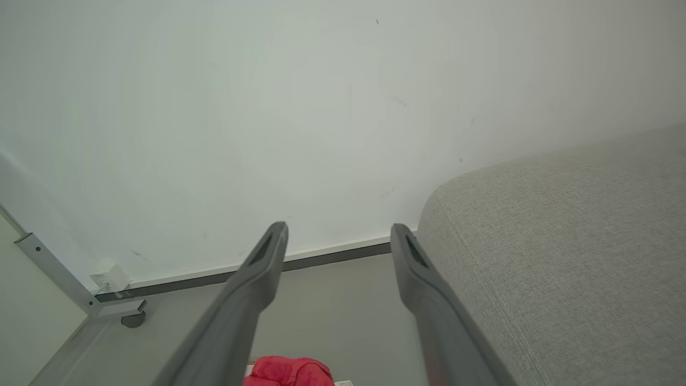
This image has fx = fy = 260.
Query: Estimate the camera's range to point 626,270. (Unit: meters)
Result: About 0.196 meters
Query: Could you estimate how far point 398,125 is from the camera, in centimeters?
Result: About 61.5 centimeters
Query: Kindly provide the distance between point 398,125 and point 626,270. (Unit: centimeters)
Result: About 50.0 centimeters
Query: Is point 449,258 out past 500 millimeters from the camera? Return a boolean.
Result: False
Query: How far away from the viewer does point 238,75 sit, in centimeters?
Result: About 57.2 centimeters
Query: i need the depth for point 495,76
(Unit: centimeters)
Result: About 55.2 centimeters
